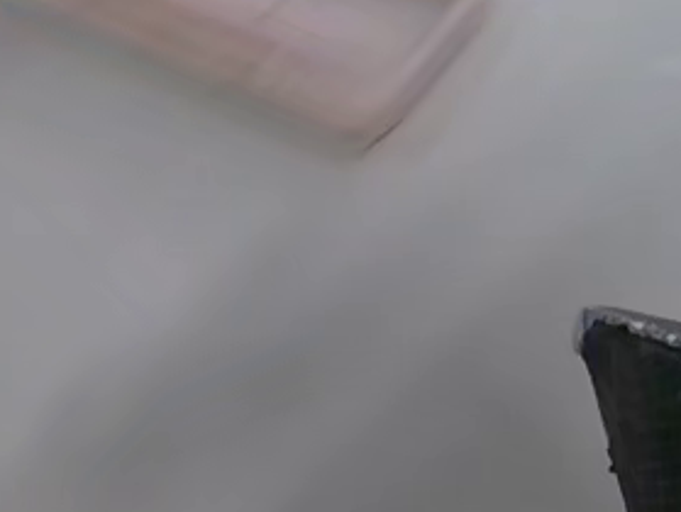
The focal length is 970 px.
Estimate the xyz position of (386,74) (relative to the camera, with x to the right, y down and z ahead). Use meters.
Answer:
(0.010, -0.040, 0.220)

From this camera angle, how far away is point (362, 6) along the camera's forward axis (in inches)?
9.16

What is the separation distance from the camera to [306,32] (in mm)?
229

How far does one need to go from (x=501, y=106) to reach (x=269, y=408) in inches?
3.29

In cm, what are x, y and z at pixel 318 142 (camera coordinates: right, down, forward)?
(-0.5, -2.4, 21.1)

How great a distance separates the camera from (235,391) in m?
0.176

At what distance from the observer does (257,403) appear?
17.4cm

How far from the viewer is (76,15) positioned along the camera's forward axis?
0.239 m

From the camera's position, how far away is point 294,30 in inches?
9.07

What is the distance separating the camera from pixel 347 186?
8.01 inches

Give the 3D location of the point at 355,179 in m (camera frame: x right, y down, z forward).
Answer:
(0.002, -0.016, 0.204)

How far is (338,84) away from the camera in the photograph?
0.720 feet

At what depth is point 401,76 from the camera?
0.219 meters
